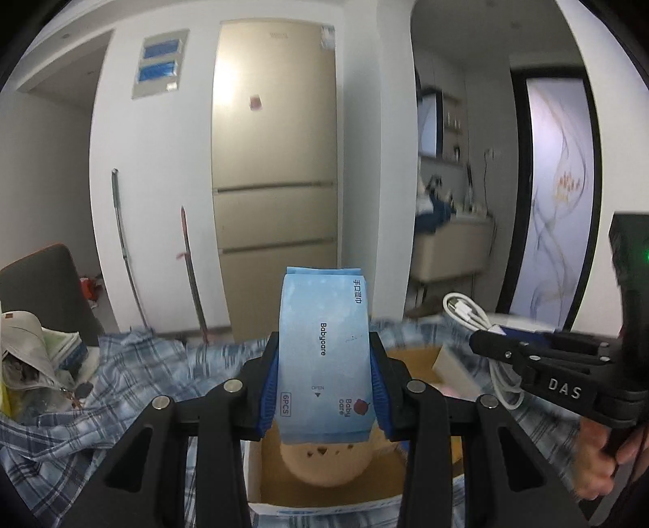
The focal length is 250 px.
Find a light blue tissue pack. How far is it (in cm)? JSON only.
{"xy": [323, 373], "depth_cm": 9.8}
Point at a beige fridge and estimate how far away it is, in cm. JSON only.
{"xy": [273, 105], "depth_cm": 81.5}
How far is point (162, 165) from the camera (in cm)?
112.5
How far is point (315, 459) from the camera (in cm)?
16.3
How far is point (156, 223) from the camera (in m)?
1.224
